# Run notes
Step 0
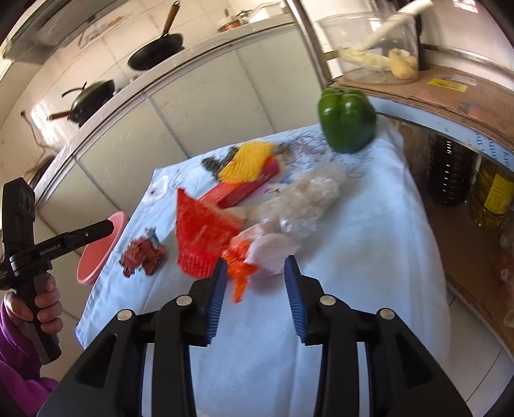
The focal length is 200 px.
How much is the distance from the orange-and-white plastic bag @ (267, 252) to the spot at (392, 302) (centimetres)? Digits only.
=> 10.9
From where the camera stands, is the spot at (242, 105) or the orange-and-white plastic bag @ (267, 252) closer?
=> orange-and-white plastic bag @ (267, 252)
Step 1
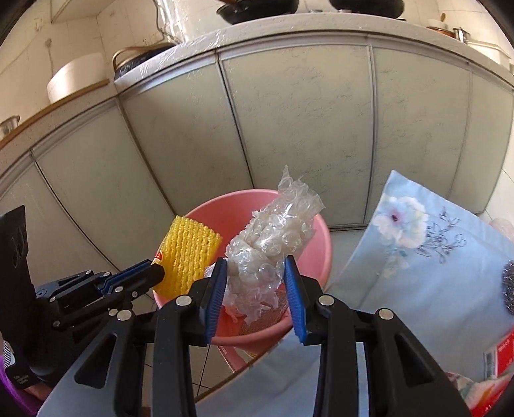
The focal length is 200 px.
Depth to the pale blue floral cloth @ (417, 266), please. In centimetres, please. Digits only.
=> 16.4
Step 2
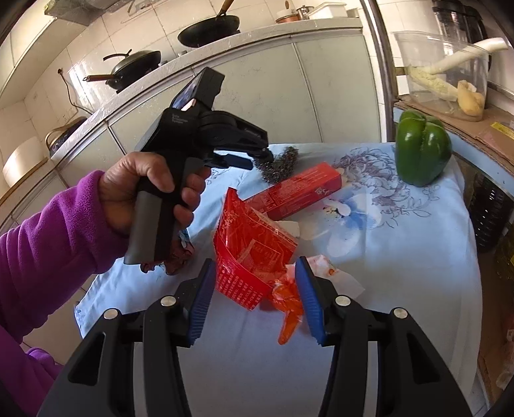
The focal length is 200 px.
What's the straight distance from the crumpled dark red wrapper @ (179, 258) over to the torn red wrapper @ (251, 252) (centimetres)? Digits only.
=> 10.9
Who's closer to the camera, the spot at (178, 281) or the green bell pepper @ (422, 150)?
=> green bell pepper @ (422, 150)
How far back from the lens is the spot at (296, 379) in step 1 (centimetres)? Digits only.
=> 11.9
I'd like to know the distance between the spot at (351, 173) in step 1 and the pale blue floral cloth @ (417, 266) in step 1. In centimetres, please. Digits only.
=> 47.6
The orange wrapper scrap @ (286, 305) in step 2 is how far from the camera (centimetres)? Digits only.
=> 13.2
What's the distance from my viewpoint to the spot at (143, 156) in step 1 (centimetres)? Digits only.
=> 65.3
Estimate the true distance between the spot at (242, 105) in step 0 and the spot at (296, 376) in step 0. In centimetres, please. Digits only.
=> 87.8
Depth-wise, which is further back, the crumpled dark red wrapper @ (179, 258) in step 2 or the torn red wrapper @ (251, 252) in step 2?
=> crumpled dark red wrapper
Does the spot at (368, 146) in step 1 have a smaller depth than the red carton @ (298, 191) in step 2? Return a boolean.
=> False
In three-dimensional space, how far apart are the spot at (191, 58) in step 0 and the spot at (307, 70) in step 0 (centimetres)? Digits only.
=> 54.8
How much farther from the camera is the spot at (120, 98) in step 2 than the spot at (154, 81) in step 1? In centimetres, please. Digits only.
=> 7.6
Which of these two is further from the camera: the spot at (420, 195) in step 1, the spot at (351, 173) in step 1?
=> spot at (351, 173) in step 1
